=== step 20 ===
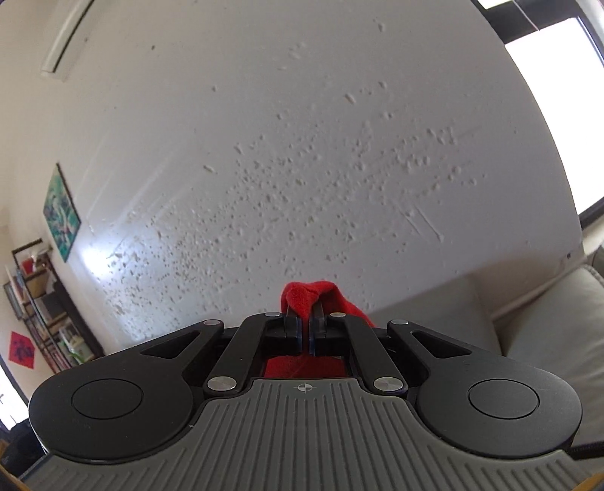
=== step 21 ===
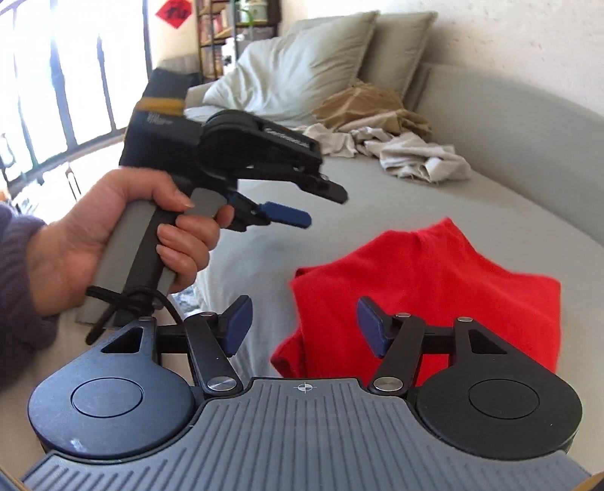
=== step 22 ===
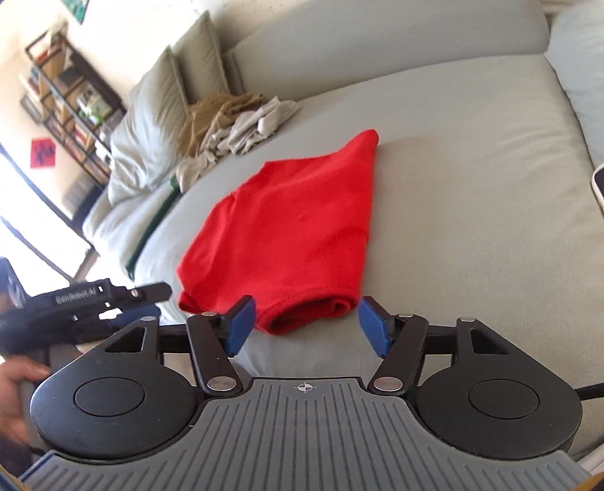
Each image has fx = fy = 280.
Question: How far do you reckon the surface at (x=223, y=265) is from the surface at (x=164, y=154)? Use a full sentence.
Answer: Measured point to point, the surface at (x=223, y=265) and the surface at (x=164, y=154) are 75.9 cm apart.

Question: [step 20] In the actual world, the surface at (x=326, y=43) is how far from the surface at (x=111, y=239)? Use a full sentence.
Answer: The surface at (x=111, y=239) lies at a distance from the surface at (x=326, y=43) of about 104.3 cm.

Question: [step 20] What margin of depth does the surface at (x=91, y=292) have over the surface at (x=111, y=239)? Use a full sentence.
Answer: The surface at (x=91, y=292) is more remote from the camera than the surface at (x=111, y=239) by 23.8 cm.

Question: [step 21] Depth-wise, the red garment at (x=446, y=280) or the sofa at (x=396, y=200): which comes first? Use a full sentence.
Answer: Of the red garment at (x=446, y=280) and the sofa at (x=396, y=200), the lower depth value goes to the red garment.

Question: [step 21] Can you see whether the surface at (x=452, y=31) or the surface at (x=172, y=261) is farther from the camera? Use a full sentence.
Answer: Depth comparison of the surface at (x=452, y=31) and the surface at (x=172, y=261): the farther is the surface at (x=452, y=31).

